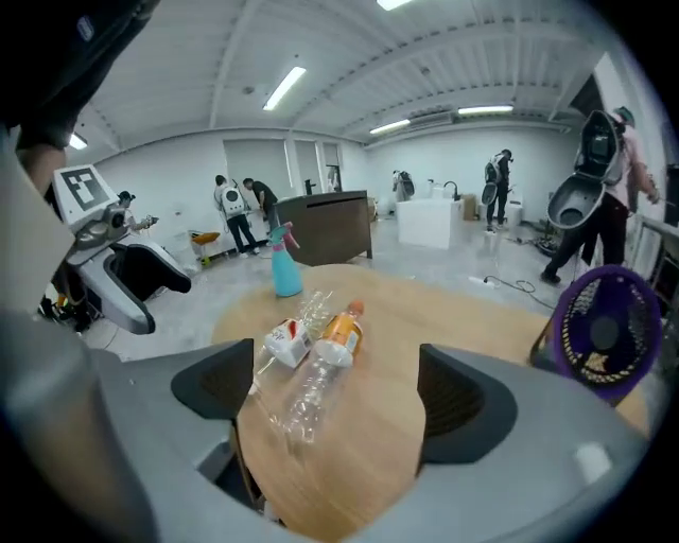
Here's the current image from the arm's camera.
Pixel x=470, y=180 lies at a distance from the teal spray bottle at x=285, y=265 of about 521 centimetres.
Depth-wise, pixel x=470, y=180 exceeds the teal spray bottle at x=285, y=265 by 282 centimetres.
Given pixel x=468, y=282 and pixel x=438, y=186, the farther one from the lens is pixel x=438, y=186.
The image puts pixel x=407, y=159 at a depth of 424 centimetres.
